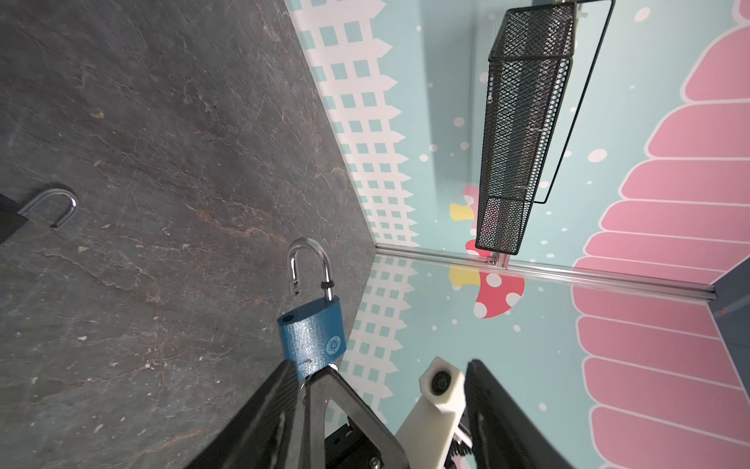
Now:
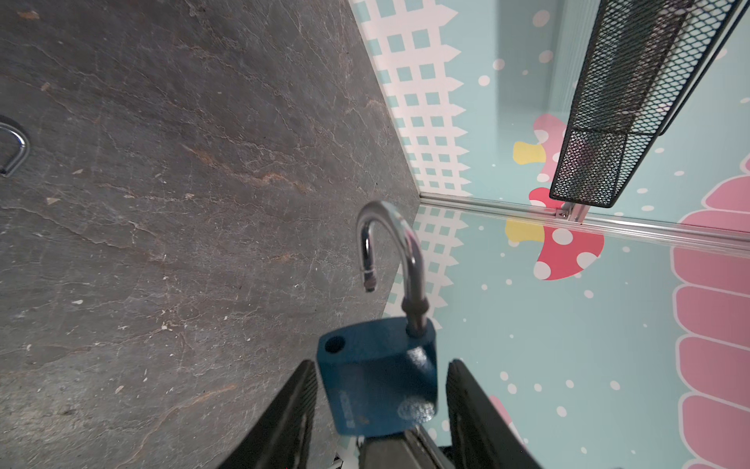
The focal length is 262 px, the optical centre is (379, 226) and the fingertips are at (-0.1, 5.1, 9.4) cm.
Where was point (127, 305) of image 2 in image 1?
[121, 342]
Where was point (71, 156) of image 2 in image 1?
[104, 214]
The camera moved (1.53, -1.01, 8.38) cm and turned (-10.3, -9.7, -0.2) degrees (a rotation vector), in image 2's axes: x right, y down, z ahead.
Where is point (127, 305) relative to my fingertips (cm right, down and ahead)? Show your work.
In image 1: (121, 342)
Lens distortion: small
Without the rotation = (121, 342) rotated by (10.3, 9.7, 0.2) degrees = (207, 278)
Shift in x = 207 - 127 = 80 px
Pixels from centre = 207 - 379 = -172 px
Depth = (focal length * move right - pixels from centre * move ahead) / shift = (262 * 1.53 - (-172) * 8.38) / 80 = (400.86 - (-1441.36)) / 80 = 1842.22 / 80 = 23.0 cm
Right of the camera: about -22.2 cm
Down from the camera: about 6.5 cm
Offset = (right, down, depth) - fingertips = (-22.2, 6.5, 23.0) - (-0.1, 5.1, 9.4) = (-22.1, 1.4, 13.6) cm
Between the fingers? no
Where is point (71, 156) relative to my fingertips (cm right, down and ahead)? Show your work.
In image 1: (104, 214)
Lens distortion: small
Without the rotation = (104, 214) rotated by (10.3, 9.7, 0.2) degrees = (179, 170)
Shift in x = 179 - 71 = 108 px
Pixels from centre = 179 - 379 = -200 px
Depth = (focal length * move right - pixels from centre * move ahead) / shift = (262 * 1.53 - (-200) * 8.38) / 108 = (400.86 - (-1676)) / 108 = 2076.86 / 108 = 19.2 cm
Right of the camera: about -22.7 cm
Down from the camera: about -4.9 cm
Offset = (right, down, depth) - fingertips = (-22.7, -4.9, 19.2) - (-0.1, 5.1, 9.4) = (-22.6, -10.0, 9.8) cm
Between the fingers? no
